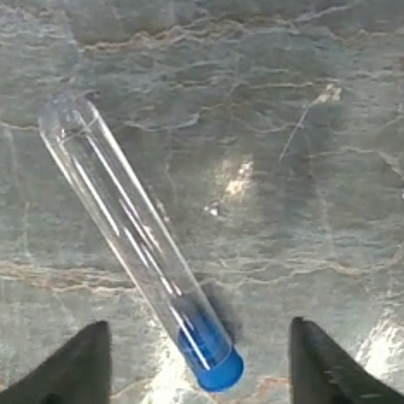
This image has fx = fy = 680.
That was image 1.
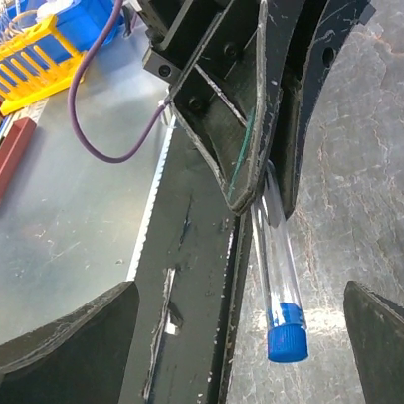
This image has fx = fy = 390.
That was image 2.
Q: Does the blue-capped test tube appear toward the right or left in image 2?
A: right
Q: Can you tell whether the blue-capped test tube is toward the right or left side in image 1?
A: left
